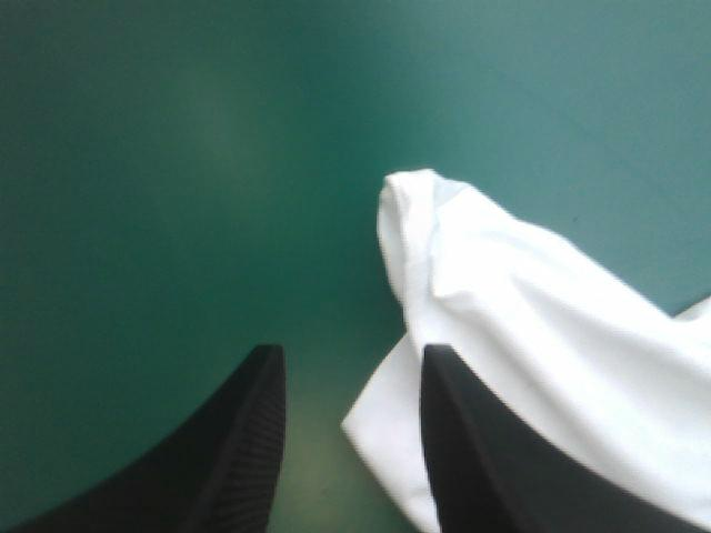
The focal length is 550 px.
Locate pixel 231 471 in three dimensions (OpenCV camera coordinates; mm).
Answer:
(-16, 31, 73)

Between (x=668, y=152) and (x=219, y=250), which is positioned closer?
(x=668, y=152)

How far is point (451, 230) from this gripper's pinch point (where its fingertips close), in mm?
145

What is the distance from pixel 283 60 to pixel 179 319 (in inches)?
5.73

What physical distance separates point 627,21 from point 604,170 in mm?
67

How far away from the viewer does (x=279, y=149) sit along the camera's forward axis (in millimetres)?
281

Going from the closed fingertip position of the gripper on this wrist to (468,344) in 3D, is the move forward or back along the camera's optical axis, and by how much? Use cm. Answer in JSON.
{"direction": "forward", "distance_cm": 13.0}

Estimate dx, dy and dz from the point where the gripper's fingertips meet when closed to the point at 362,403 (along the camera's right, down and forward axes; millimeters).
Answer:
(4, 46, 140)

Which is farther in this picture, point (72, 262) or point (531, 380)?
point (72, 262)

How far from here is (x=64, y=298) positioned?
1.013 feet

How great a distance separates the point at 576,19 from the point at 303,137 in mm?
137

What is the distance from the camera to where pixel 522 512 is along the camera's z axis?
62mm

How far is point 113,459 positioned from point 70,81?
21.0cm

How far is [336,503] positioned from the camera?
263 millimetres

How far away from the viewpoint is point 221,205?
11.32 inches

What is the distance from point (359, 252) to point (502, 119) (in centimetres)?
9.2

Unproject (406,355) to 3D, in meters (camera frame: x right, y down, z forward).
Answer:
(0.026, 0.055, 0.256)

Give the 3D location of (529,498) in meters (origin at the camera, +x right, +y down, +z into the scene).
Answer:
(0.021, 0.030, 0.065)

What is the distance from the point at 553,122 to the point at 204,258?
184 mm

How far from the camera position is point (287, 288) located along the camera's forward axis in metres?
0.28

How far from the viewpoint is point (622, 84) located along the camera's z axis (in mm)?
244

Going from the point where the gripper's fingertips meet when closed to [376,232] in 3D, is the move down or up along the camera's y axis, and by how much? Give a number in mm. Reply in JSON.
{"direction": "up", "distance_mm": 35}

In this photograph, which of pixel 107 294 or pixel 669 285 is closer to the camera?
pixel 669 285

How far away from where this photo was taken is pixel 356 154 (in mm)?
271

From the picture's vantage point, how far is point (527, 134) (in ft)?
0.83
